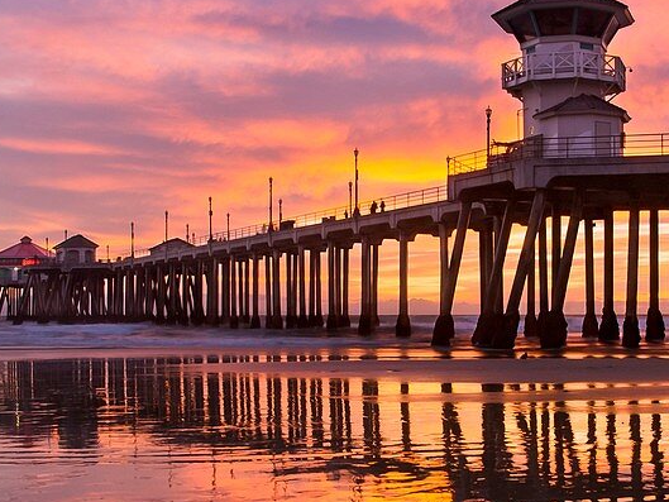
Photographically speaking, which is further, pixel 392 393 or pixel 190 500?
pixel 392 393

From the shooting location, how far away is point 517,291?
133ft

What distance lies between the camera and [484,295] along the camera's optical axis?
45.8 meters

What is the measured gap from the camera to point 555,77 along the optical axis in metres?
48.3

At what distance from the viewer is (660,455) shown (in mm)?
10782

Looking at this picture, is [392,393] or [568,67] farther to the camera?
[568,67]

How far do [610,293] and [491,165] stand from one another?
14.8 meters

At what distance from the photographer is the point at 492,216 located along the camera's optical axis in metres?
49.9

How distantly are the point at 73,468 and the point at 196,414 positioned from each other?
225 inches

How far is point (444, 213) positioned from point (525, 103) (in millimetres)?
6738

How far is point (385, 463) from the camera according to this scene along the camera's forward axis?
34.8 feet

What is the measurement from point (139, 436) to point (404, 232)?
47603 millimetres

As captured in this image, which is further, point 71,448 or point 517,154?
point 517,154

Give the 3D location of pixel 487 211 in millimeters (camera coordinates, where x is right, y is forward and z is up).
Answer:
(7246, 48950, 1861)

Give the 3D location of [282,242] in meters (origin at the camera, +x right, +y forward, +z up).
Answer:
(-3.79, 78.50, 0.63)

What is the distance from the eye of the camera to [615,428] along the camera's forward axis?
1345 centimetres

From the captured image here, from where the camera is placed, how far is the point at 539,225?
4128cm

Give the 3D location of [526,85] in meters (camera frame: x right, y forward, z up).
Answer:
(9.28, 50.11, 7.99)

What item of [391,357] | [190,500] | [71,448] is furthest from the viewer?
[391,357]

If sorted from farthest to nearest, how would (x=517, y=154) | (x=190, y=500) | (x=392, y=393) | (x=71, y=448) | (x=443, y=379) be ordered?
(x=517, y=154) > (x=443, y=379) > (x=392, y=393) > (x=71, y=448) > (x=190, y=500)

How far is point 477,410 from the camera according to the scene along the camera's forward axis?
16.2 m

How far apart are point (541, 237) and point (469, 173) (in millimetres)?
14038

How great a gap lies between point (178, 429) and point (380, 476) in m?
5.15
